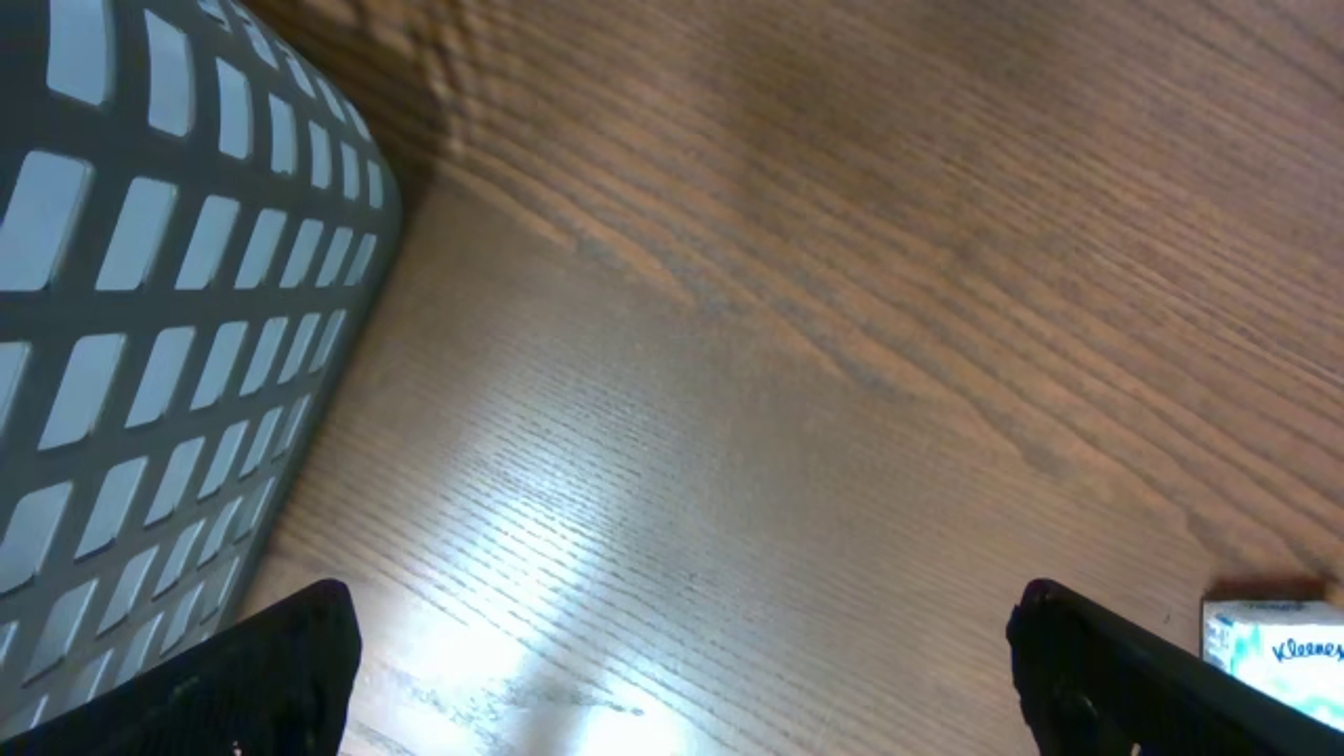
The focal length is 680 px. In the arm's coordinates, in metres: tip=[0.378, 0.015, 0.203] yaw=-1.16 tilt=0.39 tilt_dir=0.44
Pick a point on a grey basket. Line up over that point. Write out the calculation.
Grey basket: pixel (202, 202)
Going straight down, the gripper lands at: (680, 421)
Offset right in the image ≈ -0.109 m
Offset up in the image ≈ 0.068 m
Image right, in the arm's axes = (cos(yaw), sin(yaw)) = (cos(-1.16), sin(-1.16)) = (0.399, -0.917)
Image up, in the arm's axes = (-sin(yaw), cos(yaw)) = (0.917, 0.399)
Move = offset right · image right + offset up · image up = -0.109 · (0.399, -0.917) + 0.068 · (0.917, 0.399) = (0.019, 0.127) m
Target = tip + move = (0.378, 0.015) + (0.019, 0.127) = (0.397, 0.142) m
Length of the move = √(0.019² + 0.127²) = 0.128 m
Lined up already (within 0.02 m)? 0.128 ≥ 0.02, so no
